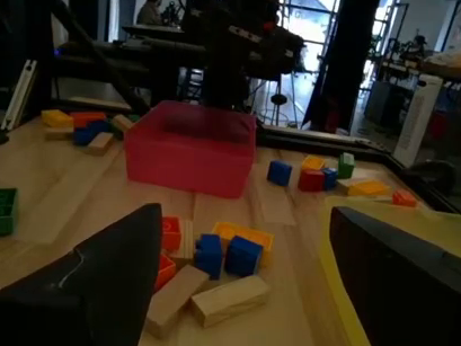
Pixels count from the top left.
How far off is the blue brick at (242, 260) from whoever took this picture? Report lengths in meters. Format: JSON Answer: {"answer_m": 0.352}
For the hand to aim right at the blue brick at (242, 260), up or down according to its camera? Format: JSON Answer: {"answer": "down"}
